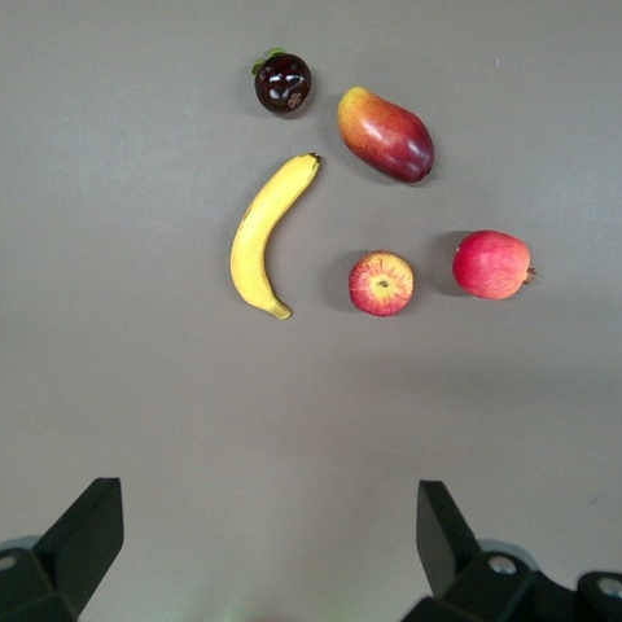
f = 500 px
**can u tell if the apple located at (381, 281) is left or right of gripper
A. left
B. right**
B.

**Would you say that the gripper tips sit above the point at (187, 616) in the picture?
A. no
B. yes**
B.

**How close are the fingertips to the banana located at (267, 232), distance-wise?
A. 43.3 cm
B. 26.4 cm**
A.

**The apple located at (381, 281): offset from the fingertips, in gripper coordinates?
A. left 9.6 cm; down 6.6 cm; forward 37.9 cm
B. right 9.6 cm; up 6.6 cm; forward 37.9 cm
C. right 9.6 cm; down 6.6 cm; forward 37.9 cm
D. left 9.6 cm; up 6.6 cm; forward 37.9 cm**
B.

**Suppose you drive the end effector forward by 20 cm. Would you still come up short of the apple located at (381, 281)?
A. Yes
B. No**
A.

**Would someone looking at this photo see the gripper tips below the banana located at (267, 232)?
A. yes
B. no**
A.

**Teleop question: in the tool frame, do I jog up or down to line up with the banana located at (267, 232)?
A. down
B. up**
B.

